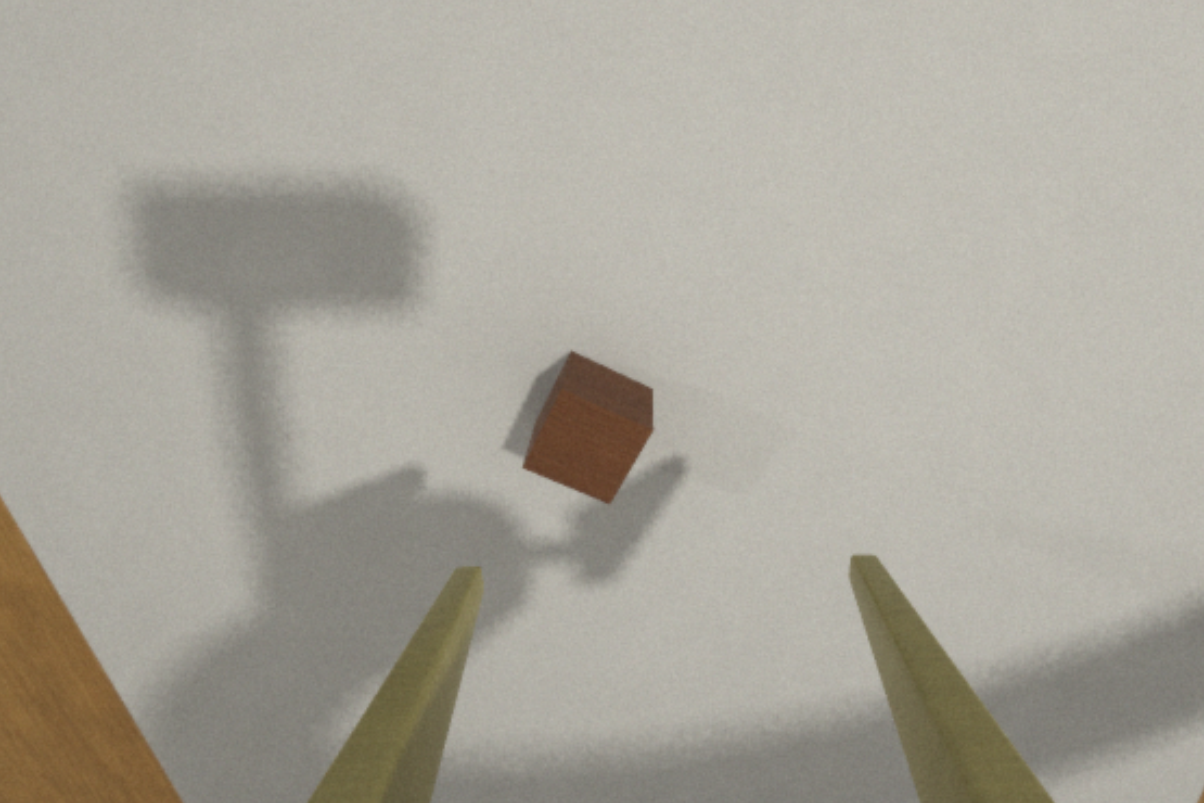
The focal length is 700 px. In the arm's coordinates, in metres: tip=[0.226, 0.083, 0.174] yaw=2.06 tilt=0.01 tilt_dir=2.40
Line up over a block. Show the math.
Block: at (591, 428)
Spot straight below the gripper: (657, 383)
Gap right in the image ≈ -0.024 m
Gap up in the image ≈ 0.000 m
Image right, in the arm's axes = (cos(yaw), sin(yaw)) = (cos(2.06), sin(2.06)) = (-0.470, 0.883)
Image up, in the arm's axes = (-sin(yaw), cos(yaw)) = (-0.883, -0.470)
Move = gap right · image right + gap up · image up = -0.024 · (-0.470, 0.883) + 0.000 · (-0.883, -0.470) = (0.011, -0.021) m
Goal = tip + move = (0.226, 0.083) + (0.011, -0.021) = (0.237, 0.062) m
Distance to move = √(0.011² + (-0.021)²) = 0.024 m
Lined up before the move (within 0.02 m)? 0.024 ≥ 0.02, so no
